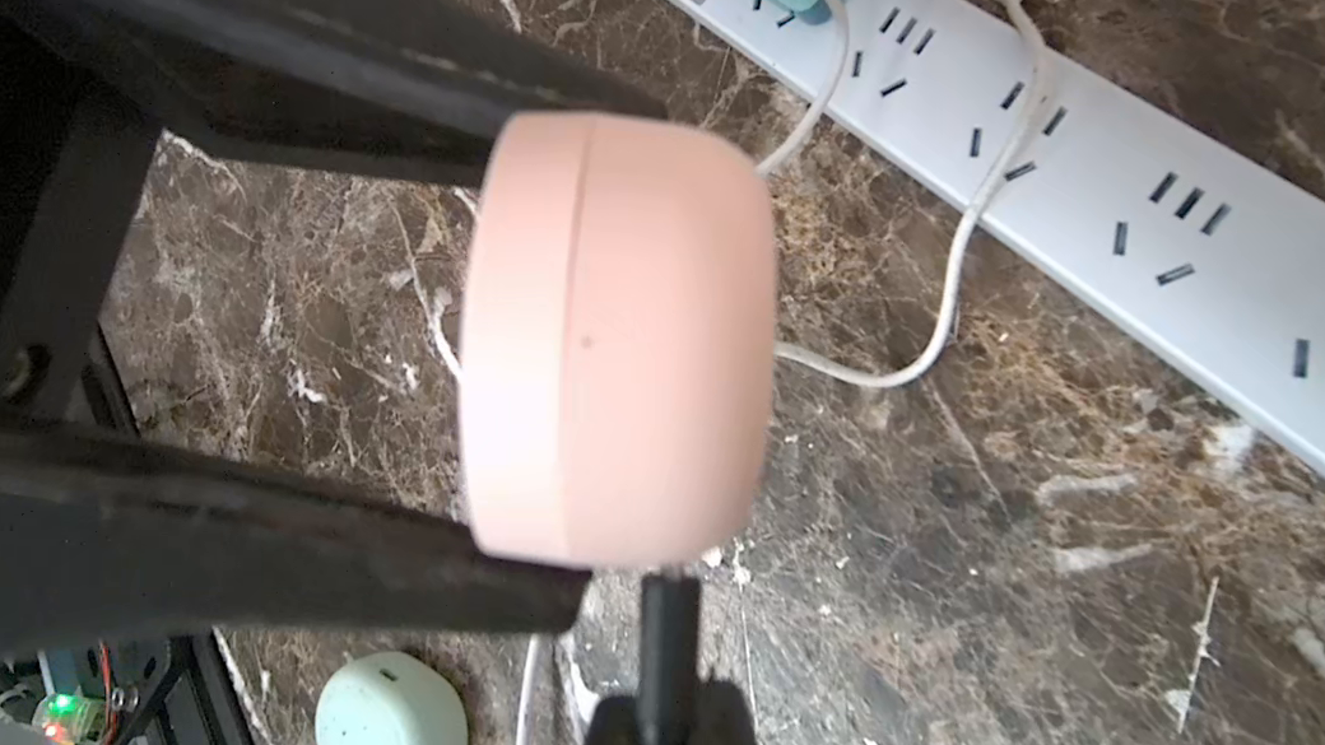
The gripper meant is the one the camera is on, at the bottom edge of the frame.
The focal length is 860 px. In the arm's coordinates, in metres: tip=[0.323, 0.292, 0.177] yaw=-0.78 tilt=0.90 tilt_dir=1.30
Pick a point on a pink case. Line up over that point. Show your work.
Pink case: pixel (622, 339)
Going straight down, the gripper lands at: (987, 612)
Gap right in the image ≈ 0.016 m (measured parallel to the ground, though from here the point appears left of the landing spot)
Gap up in the image ≈ 0.035 m
Image right, in the arm's axes = (cos(yaw), sin(yaw)) = (cos(-0.78), sin(-0.78)) = (0.711, -0.703)
Image up, in the arm's axes = (-sin(yaw), cos(yaw)) = (0.703, 0.711)
Move = gap right × image right + gap up × image up = 0.016 × (0.711, -0.703) + 0.035 × (0.703, 0.711) = (0.036, 0.014) m
New position = tip + move = (0.323, 0.292) + (0.036, 0.014) = (0.359, 0.306) m
Length of the move = √(0.036² + 0.014²) = 0.039 m
Already lined up (within 0.02 m)? 0.039 ≥ 0.02, so no
